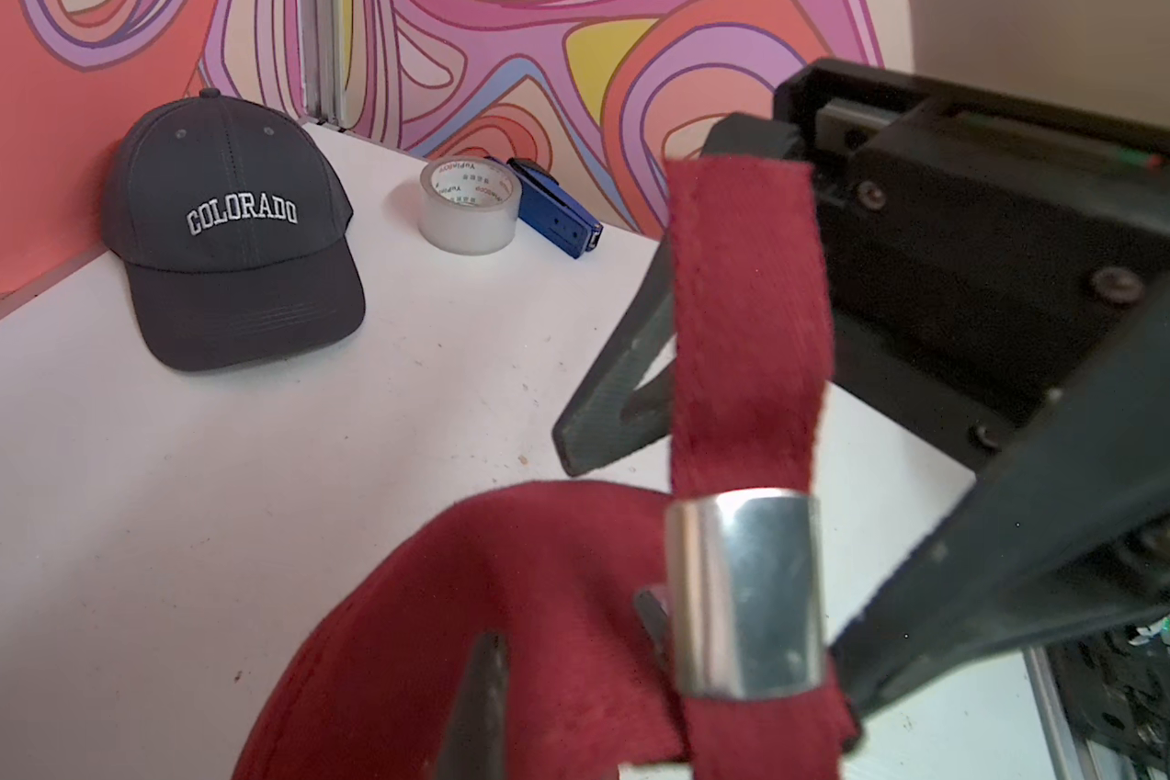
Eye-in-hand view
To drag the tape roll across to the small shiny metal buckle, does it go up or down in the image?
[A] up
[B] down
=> B
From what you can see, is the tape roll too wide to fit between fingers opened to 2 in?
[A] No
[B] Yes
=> B
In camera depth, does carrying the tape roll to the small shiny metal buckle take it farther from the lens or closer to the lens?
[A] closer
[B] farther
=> A
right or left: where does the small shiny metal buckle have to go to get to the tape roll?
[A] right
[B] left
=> B
